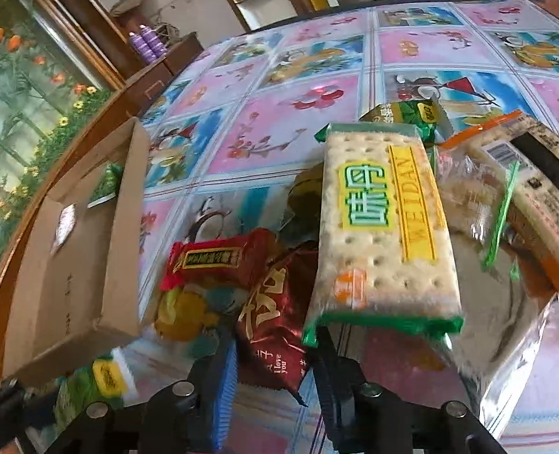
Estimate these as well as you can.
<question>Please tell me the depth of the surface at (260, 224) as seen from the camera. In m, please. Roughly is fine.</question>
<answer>0.18 meters</answer>
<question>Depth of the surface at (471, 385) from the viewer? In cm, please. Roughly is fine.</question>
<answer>7 centimeters</answer>
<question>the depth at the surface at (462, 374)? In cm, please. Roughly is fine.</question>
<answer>7 centimeters</answer>
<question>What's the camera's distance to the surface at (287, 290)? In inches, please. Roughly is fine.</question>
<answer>4 inches</answer>
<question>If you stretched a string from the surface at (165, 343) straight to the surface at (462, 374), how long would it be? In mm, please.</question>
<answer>160 millimeters</answer>
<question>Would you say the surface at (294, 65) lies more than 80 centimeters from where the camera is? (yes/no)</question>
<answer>no</answer>
